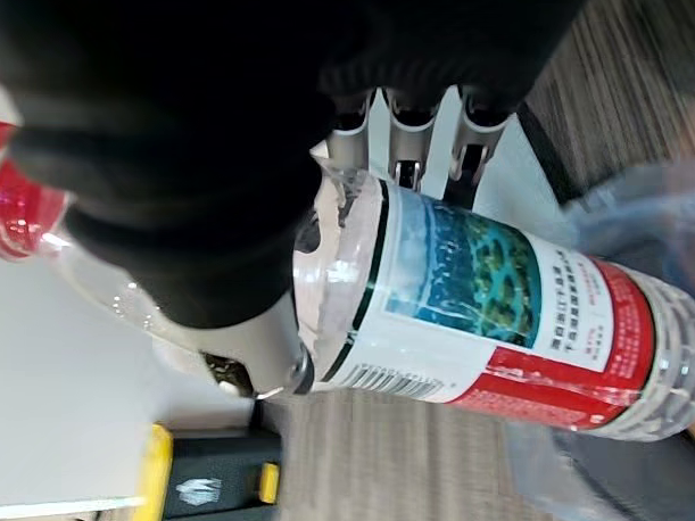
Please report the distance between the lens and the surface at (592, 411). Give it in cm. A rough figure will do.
Depth: 12 centimetres.

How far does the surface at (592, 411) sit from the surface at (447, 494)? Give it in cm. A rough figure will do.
My estimate is 62 centimetres.

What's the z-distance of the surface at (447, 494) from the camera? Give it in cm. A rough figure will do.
Somewhere near 62 centimetres.

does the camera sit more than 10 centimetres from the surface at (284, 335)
no

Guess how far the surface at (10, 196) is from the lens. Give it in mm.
That's 92 millimetres.

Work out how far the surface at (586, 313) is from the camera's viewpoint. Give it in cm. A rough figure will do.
I'd estimate 11 centimetres.

